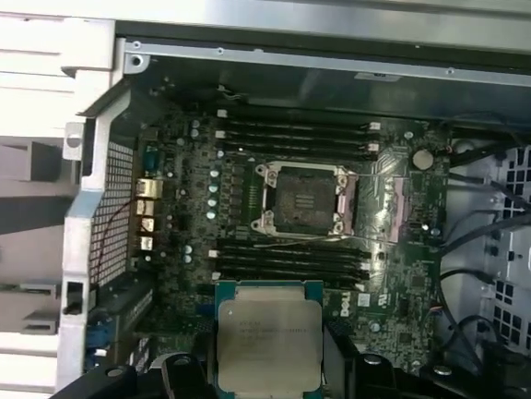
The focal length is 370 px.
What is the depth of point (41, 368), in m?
0.390
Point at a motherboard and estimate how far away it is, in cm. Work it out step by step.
Location: (255, 193)
Edge pixels: (135, 224), (438, 246)
Span in the image = √((438 − 135)² + (246 − 224)²) = 304 px
Real span ≈ 30.3 cm
Depth = focal length × real span / span in the image = 370 × 30.3 / 304 = 36.9 cm
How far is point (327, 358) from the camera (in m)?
0.137
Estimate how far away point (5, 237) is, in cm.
38.2
